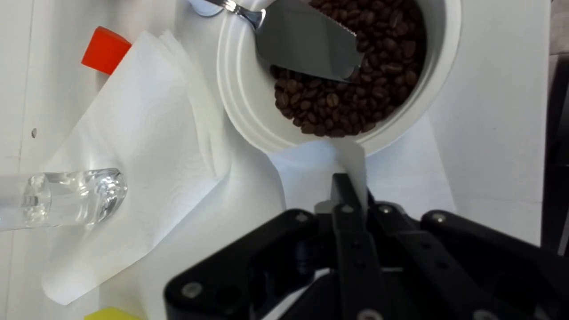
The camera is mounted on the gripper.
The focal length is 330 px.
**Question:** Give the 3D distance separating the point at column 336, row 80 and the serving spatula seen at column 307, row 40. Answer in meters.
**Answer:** 0.036m

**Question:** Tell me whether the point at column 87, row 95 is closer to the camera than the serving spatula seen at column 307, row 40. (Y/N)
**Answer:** N

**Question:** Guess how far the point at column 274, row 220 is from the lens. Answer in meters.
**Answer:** 0.119m

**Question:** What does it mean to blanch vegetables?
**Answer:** Boil briefly, then cool in ice water

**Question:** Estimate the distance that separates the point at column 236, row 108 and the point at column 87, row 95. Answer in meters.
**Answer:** 0.260m

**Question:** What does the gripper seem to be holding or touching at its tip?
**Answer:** A thin white piece, unclear what

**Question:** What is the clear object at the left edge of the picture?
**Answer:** It is a clear, rounded object that looks like glass or plastic, lying over white paper.

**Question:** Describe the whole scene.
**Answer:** A white bowl of coffee beans sits on a white surface, with a flat metal serving tool resting in it. White paper or napkins, a clear glass-like object and small red and yellow items are nearby. A black gripper reaches in from the bottom.

